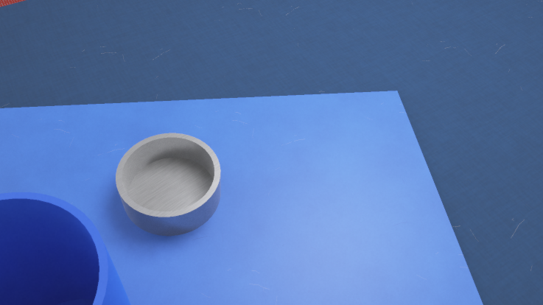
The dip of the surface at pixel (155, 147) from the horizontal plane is 90 deg.
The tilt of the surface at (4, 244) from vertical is 1 deg.
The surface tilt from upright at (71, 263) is 1 deg.
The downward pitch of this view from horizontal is 51 deg.
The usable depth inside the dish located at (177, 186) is 2.8 cm.
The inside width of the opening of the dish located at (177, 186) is 7.4 cm.
